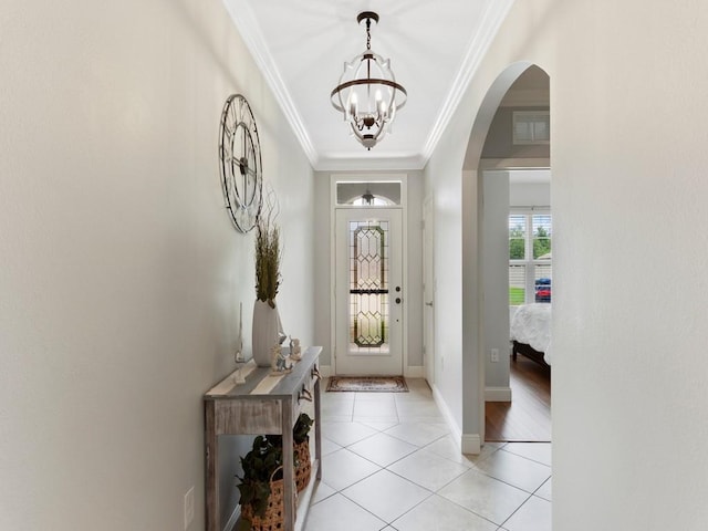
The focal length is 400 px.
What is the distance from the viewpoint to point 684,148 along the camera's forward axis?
2.82ft

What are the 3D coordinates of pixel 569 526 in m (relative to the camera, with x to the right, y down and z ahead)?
(0.74, 0.89, 1.38)

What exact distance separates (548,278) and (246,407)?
6.92 metres

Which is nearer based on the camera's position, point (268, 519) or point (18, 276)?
point (18, 276)

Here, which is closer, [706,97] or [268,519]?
[706,97]

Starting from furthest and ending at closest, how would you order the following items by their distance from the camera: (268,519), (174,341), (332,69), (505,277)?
(505,277) > (332,69) > (268,519) > (174,341)

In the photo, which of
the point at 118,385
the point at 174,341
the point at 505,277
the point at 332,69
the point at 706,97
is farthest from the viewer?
the point at 505,277

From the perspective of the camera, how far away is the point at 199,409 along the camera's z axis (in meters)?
1.64

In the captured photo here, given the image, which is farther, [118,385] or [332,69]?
[332,69]

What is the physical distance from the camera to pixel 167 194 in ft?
4.61

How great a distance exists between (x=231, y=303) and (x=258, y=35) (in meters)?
1.48

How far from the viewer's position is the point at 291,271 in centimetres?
345

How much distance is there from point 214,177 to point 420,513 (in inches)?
79.9

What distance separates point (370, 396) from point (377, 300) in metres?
1.25

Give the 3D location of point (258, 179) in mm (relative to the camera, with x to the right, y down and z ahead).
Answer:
(-571, -511, 2400)

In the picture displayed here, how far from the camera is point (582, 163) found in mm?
1291

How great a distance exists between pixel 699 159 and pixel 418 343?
4269 mm

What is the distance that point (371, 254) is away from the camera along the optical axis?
16.3 ft

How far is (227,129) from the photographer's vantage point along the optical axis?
1932 mm

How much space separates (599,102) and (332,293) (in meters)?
3.98

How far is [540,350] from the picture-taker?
4.77 m

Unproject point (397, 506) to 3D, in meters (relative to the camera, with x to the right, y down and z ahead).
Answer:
(0.24, 1.34, 2.24)

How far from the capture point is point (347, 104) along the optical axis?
1921 millimetres
